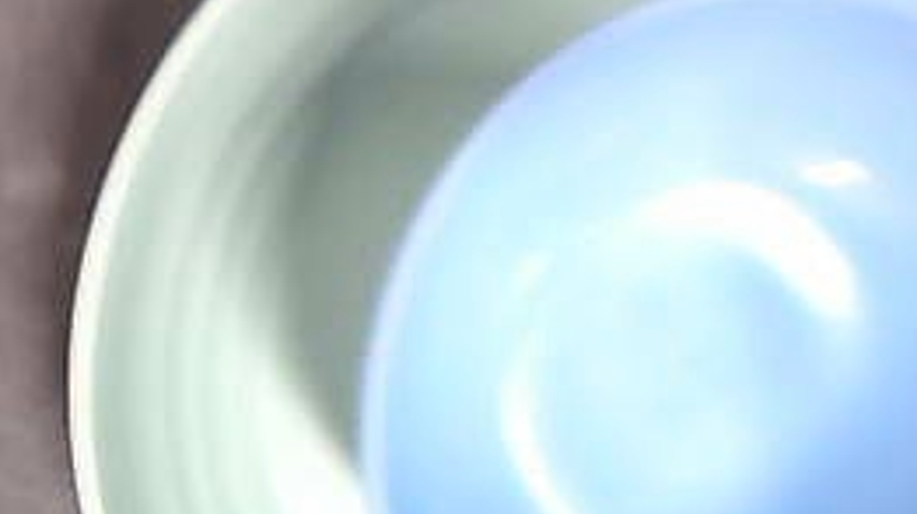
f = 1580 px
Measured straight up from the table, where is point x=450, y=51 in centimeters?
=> It's 0.0 centimetres up.
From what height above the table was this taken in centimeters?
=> The camera is at 28.2 centimetres.
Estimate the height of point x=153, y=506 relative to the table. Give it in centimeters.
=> Its height is 1.7 centimetres.
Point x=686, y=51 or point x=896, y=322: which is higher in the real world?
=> Point x=686, y=51 is higher.
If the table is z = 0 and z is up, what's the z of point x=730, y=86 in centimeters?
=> Its height is 2.9 centimetres.
